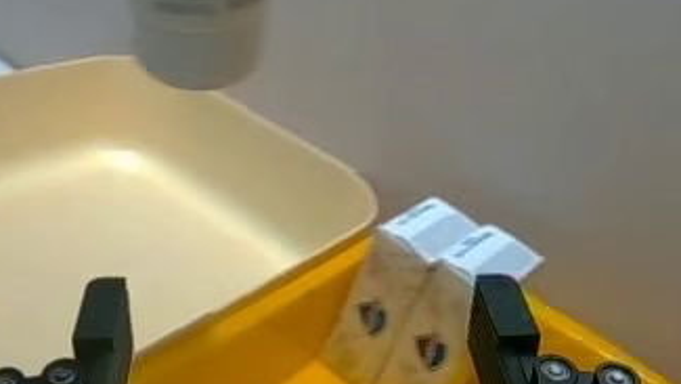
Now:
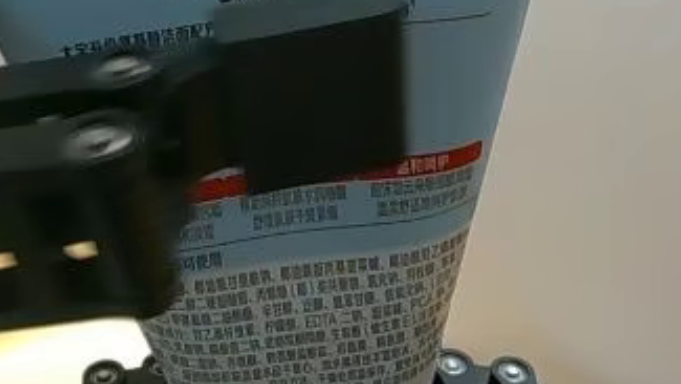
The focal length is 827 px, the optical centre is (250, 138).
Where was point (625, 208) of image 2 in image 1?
[524, 48]
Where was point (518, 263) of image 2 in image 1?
[433, 99]
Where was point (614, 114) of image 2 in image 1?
out of view
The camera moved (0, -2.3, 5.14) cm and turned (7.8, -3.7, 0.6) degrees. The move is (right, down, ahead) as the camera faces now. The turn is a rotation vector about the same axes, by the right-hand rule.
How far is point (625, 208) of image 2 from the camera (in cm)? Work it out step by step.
In image 1: (524, 48)
Lens distortion: small
Without the rotation = (524, 48) rotated by (-7.8, 3.7, -0.6) degrees = (583, 157)
Disparity in y = 157 - 208 = -51 px
Pixels from centre = 157 - 138 = 19 px
Depth = (focal length * move down - pixels from centre * move ahead) / disparity = (827 * (-2.3) - 19 * 5.14) / (-51) = (-1902.1 - 97.66) / (-51) = -1999.76 / (-51) = 39.2 cm
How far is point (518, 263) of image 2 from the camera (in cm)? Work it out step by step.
In image 1: (433, 99)
Lens distortion: small
Without the rotation = (433, 99) rotated by (-7.8, 3.7, -0.6) degrees = (491, 210)
Disparity in y = 210 - 263 = -53 px
Pixels from centre = 210 - 138 = 72 px
Depth = (focal length * move down - pixels from centre * move ahead) / disparity = (827 * (-2.3) - 72 * 5.14) / (-53) = (-1902.1 - 370.08) / (-53) = -2272.18 / (-53) = 42.9 cm
